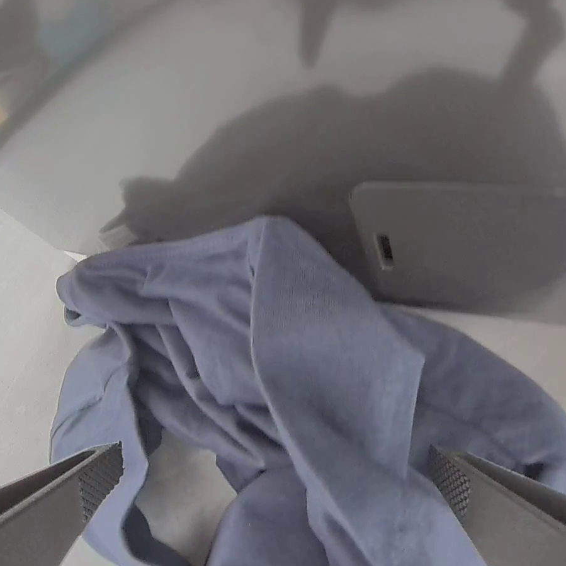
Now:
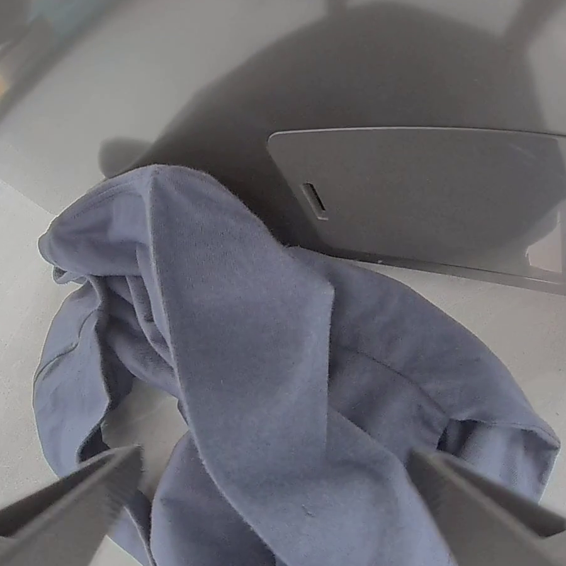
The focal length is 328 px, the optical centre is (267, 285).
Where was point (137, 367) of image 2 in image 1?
[176, 425]
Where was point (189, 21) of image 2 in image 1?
[292, 54]
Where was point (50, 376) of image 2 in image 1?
[72, 432]
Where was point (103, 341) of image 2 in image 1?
[135, 397]
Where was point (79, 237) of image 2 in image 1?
[105, 281]
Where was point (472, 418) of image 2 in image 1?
[540, 461]
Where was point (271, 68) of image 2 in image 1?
[378, 116]
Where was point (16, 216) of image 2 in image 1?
[17, 249]
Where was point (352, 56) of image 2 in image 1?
[475, 113]
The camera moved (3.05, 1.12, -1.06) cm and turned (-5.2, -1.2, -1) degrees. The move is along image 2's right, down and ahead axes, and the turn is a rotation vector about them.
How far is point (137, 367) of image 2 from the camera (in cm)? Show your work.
In image 1: (176, 425)
Lens distortion: too large to triangulate
Estimated depth ≈ 18.1 cm
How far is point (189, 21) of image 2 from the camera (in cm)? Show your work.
In image 1: (292, 54)
Lens distortion: too large to triangulate
Estimated depth ≈ 7.6 cm
